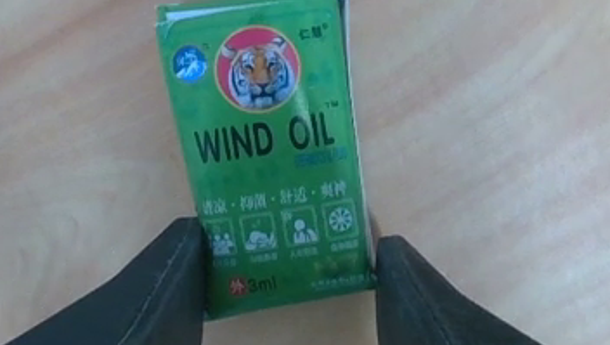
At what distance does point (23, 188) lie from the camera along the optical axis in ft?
0.51

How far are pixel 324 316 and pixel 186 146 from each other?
0.163ft

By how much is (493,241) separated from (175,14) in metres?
0.08

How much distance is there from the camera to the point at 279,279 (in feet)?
0.45

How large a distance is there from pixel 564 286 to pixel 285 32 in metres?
0.08

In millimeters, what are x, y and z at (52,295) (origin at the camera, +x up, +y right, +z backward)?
(-26, -53, -158)

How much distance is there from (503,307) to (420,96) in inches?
1.89

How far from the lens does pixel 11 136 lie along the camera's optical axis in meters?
0.15

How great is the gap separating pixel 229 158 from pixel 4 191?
5.4 cm

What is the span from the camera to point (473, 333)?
91mm

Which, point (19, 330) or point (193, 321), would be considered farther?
point (19, 330)

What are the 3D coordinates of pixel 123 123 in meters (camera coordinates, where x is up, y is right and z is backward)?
(0.010, -0.037, -0.153)

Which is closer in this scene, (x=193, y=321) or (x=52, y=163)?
(x=193, y=321)

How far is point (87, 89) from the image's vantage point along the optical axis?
15.2 cm

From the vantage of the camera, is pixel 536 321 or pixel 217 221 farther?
pixel 536 321

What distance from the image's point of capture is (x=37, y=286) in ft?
0.52

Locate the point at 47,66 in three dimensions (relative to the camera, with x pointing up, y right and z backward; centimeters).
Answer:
(2.2, -5.3, -15.1)

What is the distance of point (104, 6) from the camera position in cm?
15.0

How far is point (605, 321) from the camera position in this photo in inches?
6.27

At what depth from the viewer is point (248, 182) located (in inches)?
5.29
